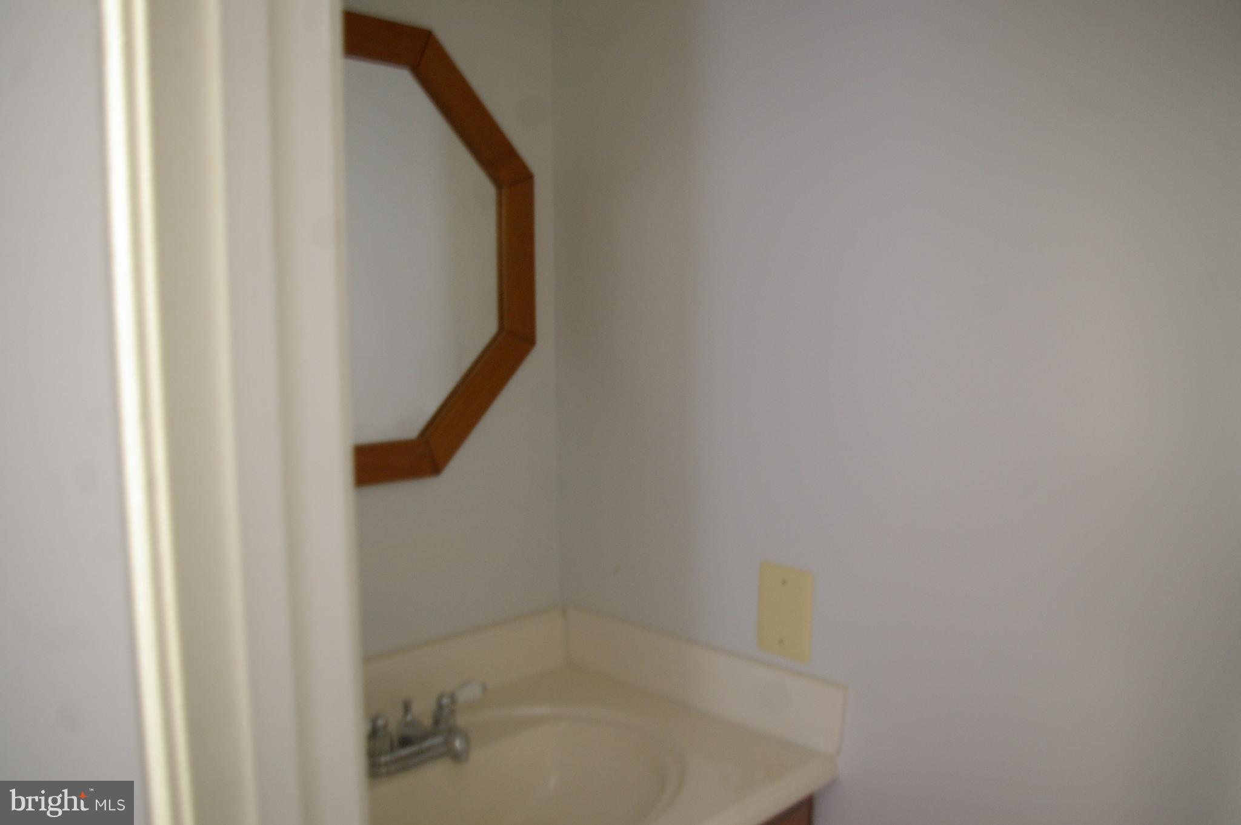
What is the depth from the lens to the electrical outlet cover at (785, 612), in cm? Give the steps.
Opposite edges: (788, 565), (784, 658)
True size across the line of sight ≈ 12.8 cm
Size in the image = sqrt((788 - 784)^2 + (658 - 565)^2) = 93 px
Focal length ≈ 930 px
Distance = focal length * true size / size in the image = 930 * 12.8 / 93 = 128.0 cm
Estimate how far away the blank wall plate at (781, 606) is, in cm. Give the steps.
Opposite edges: (786, 565), (783, 658)
True size across the line of sight ≈ 12.8 cm
Size in the image = sqrt((786 - 783)^2 + (658 - 565)^2) = 93 px
Distance = focal length * true size / size in the image = 930 * 12.8 / 93 = 128.0 cm
